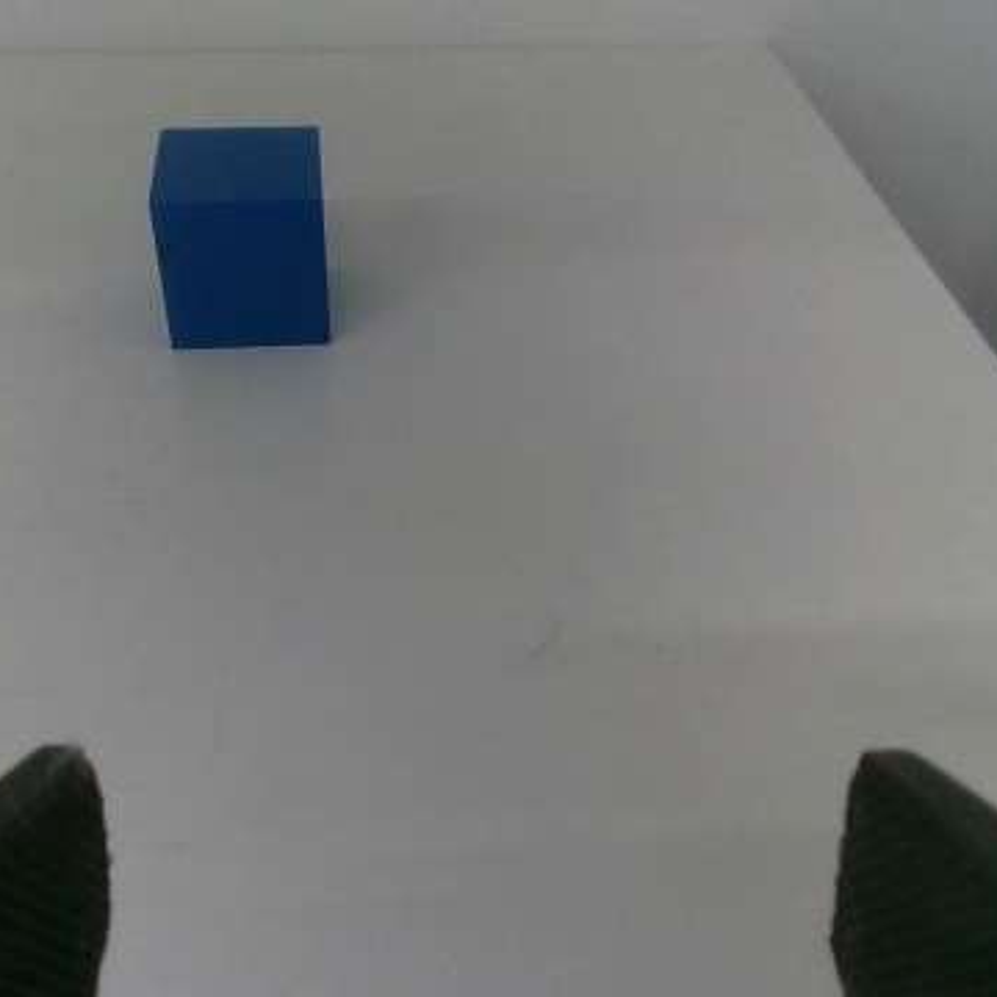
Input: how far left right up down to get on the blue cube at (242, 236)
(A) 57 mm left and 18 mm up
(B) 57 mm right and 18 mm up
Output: (A)
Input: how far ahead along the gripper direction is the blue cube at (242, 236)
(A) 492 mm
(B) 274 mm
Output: (B)
